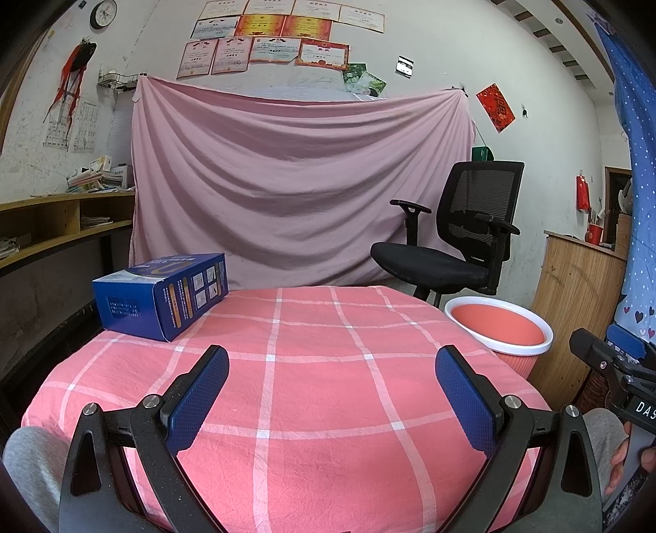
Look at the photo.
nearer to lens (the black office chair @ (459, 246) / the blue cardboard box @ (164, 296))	the blue cardboard box
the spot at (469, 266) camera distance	85.7 centimetres
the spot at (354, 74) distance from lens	102.3 centimetres
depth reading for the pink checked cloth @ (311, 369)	24.3 centimetres
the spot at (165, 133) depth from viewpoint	85.6 centimetres
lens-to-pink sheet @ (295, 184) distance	110.0 centimetres
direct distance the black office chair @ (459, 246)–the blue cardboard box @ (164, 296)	120.1 centimetres
